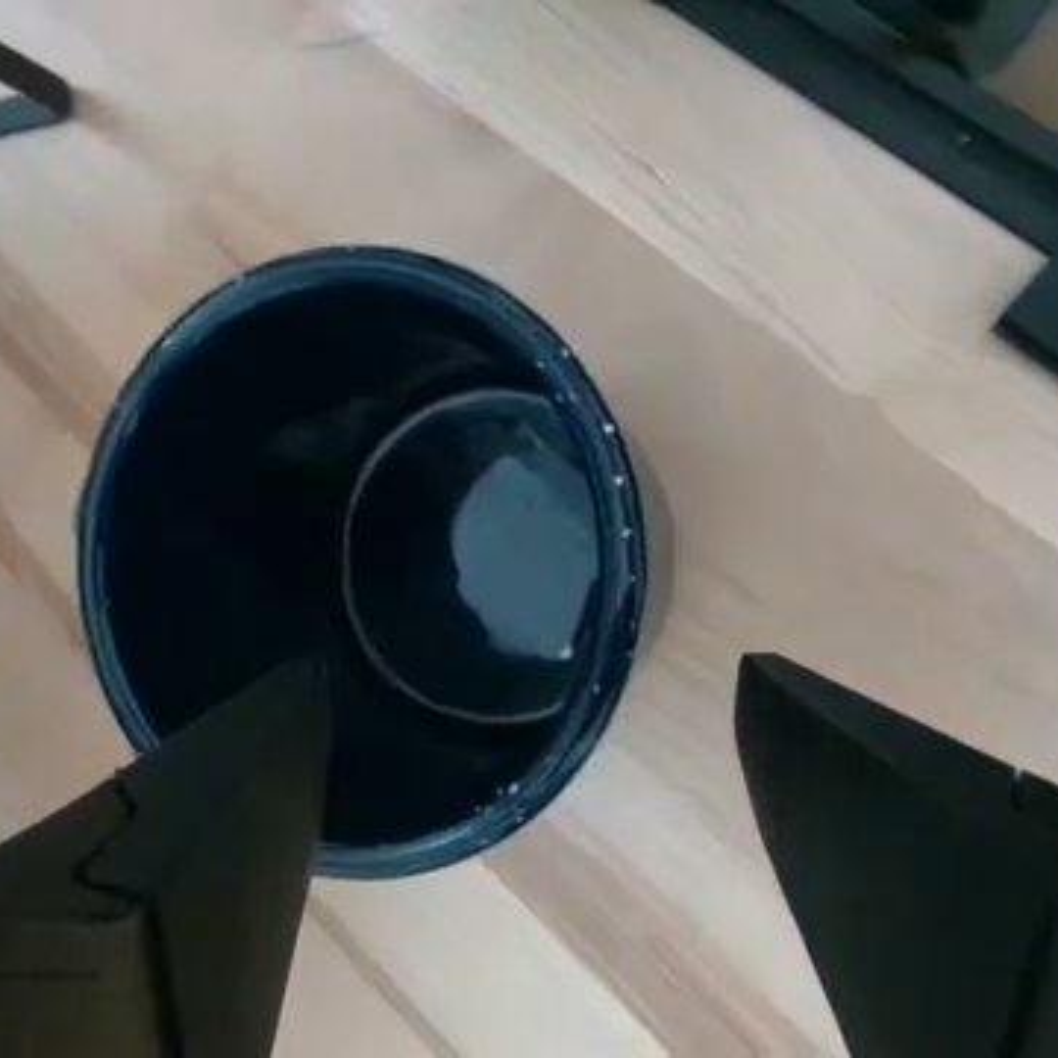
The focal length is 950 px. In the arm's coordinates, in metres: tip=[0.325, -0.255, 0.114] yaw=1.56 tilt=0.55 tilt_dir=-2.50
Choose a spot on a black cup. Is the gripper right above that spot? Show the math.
Black cup: pixel (362, 501)
Spot straight below the gripper: (594, 686)
Gap right in the image: about -0.076 m
Gap up in the image: about 0.039 m
Image right, in the arm's axes = (cos(yaw), sin(yaw)) = (cos(1.56), sin(1.56)) = (0.011, 1.000)
Image up, in the arm's axes = (-sin(yaw), cos(yaw)) = (-1.000, 0.011)
Move = gap right * image right + gap up * image up = -0.076 * (0.011, 1.000) + 0.039 * (-1.000, 0.011) = (-0.040, -0.076) m
Target = tip + move = (0.325, -0.255) + (-0.040, -0.076) = (0.285, -0.331) m
Distance to move = sqrt((-0.040)^2 + (-0.076)^2) = 0.086 m
Lined up (within 0.02 m)? 0.086 >= 0.02, so no
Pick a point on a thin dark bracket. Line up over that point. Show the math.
Thin dark bracket: pixel (36, 107)
Spot straight below the gripper: (594, 686)
Gap right in the image: about -0.188 m
Gap up in the image: about 0.167 m
Image right, in the arm's axes = (cos(yaw), sin(yaw)) = (cos(1.56), sin(1.56)) = (0.011, 1.000)
Image up, in the arm's axes = (-sin(yaw), cos(yaw)) = (-1.000, 0.011)
Move = gap right * image right + gap up * image up = -0.188 * (0.011, 1.000) + 0.167 * (-1.000, 0.011) = (-0.169, -0.186) m
Target = tip + move = (0.325, -0.255) + (-0.169, -0.186) = (0.156, -0.441) m
Distance to move = sqrt((-0.169)^2 + (-0.186)^2) = 0.251 m
Lined up already (within 0.02 m)? 0.251 >= 0.02, so no
